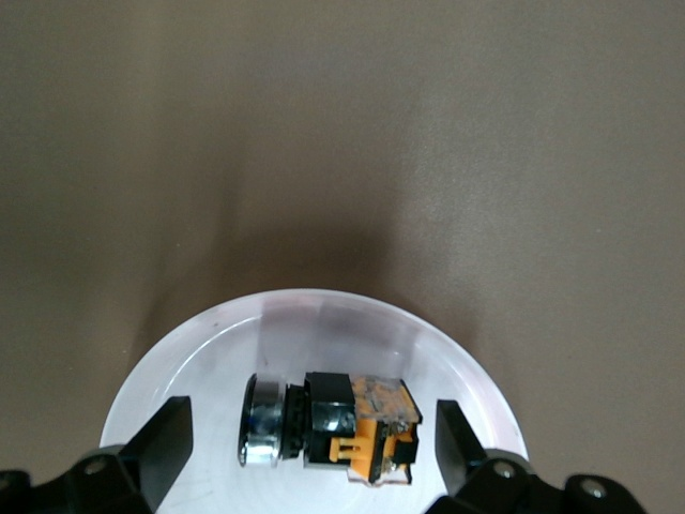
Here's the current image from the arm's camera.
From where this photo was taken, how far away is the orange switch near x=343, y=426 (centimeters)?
Along the camera's viewing axis, the orange switch near x=343, y=426 is 15.4 centimeters out.
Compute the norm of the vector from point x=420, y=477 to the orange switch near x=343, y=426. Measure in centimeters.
Between point x=420, y=477 and the orange switch near x=343, y=426, the distance is 6.1 centimeters.
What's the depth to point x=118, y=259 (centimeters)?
In camera coordinates, point x=118, y=259 has a depth of 18.4 centimeters.
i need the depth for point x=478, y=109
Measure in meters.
Along the camera's viewing axis, point x=478, y=109 is 0.168 meters out.
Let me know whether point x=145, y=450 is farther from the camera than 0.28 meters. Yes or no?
no
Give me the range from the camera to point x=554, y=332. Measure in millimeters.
Point x=554, y=332 sits 181 millimeters from the camera.
